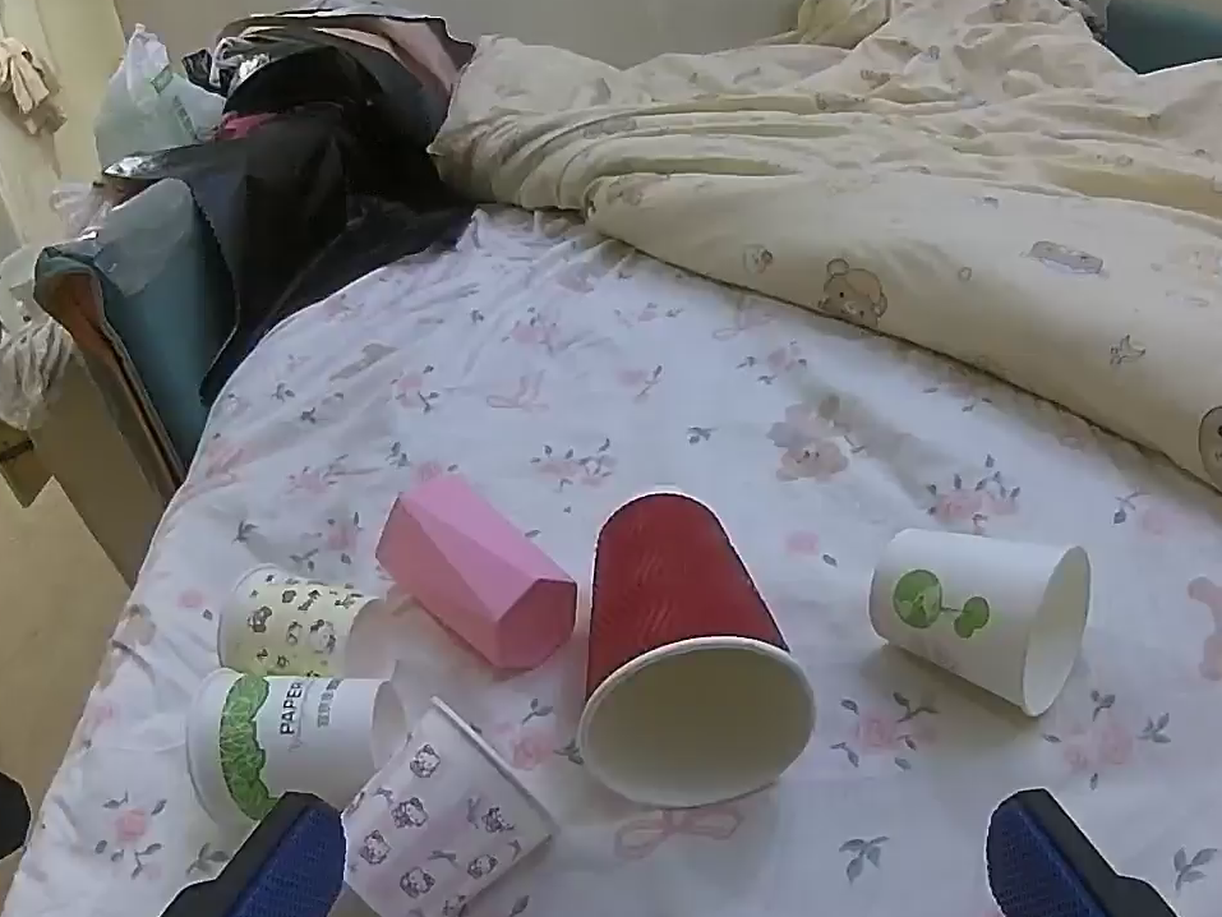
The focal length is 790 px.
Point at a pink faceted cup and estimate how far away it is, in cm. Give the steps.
Location: (473, 575)
Opposite edges: (438, 621), (518, 530)
Span in pixels = sqrt((518 - 438)^2 + (621 - 530)^2) = 121 px
Real span: about 5.8 cm
Distance from the camera = focal length * real span / span in pixels = 790 * 5.8 / 121 = 37.9 cm
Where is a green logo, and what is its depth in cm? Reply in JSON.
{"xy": [982, 620], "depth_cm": 28.4}
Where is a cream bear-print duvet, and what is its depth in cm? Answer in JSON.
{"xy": [1142, 236], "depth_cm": 46.4}
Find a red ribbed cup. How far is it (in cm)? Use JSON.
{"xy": [683, 631], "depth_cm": 26.3}
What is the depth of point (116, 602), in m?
1.25
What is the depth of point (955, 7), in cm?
96.9
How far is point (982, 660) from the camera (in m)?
0.29
